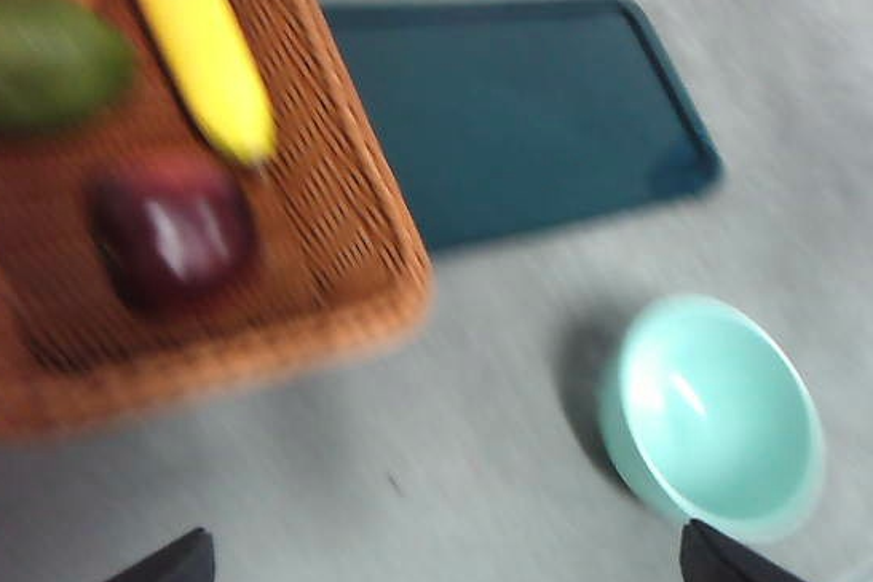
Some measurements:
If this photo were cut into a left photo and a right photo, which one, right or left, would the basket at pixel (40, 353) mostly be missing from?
Right.
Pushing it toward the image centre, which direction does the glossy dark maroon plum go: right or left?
Right.
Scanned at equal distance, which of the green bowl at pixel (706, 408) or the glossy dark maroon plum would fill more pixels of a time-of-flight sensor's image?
The green bowl.
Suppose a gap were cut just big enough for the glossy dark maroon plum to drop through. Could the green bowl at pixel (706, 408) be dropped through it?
No.
